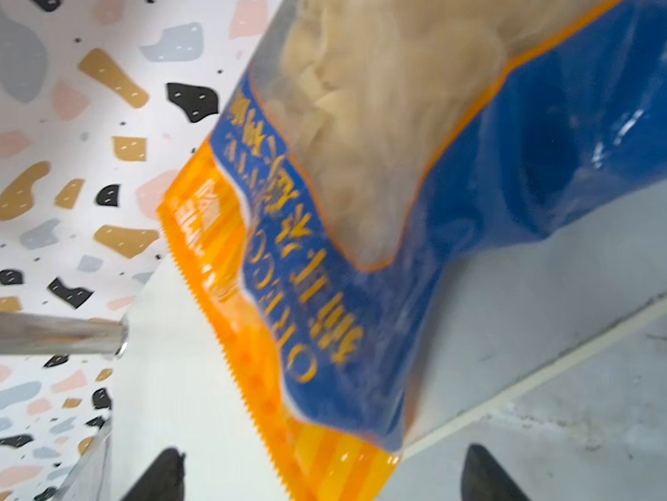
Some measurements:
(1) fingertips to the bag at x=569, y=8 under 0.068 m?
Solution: Nope
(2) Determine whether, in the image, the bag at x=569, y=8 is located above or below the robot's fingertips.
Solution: Above
